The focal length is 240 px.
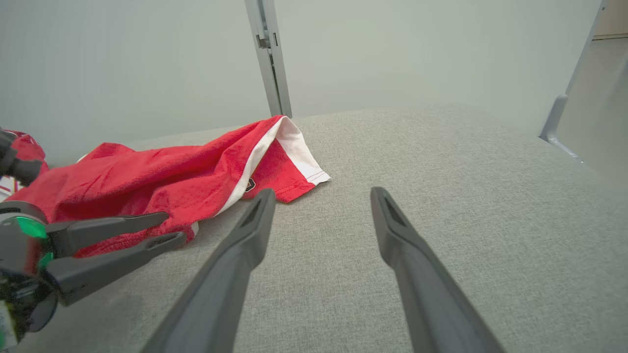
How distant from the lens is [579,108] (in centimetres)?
78.0

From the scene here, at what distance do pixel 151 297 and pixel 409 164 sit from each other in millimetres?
309

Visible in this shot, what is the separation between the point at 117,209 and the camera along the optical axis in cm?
23.4

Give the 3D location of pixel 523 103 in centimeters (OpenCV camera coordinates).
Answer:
(75.4, -26.1, 84.8)

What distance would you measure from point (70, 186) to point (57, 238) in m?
0.070

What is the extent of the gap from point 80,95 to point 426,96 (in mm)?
1153

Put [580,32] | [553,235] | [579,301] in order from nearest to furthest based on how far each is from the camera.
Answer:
[579,301]
[553,235]
[580,32]

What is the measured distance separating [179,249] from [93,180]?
0.337ft

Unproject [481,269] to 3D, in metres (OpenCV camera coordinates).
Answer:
(0.139, 0.078, 0.198)

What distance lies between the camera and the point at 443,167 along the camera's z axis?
0.302 m

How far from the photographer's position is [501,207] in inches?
9.61

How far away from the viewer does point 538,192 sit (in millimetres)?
257

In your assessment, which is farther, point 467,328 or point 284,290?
point 284,290

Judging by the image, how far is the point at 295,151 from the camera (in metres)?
0.308

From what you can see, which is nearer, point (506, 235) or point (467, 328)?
point (467, 328)

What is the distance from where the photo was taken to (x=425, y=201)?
25.9cm

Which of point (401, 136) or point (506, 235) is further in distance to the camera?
point (401, 136)

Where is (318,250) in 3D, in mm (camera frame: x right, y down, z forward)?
(4, 70, 224)

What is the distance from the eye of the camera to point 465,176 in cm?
28.6

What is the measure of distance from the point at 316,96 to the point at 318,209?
63.4 centimetres

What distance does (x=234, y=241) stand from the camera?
0.078 metres

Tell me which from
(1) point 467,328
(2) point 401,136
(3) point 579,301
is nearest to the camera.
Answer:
(1) point 467,328

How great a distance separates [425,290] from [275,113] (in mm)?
838
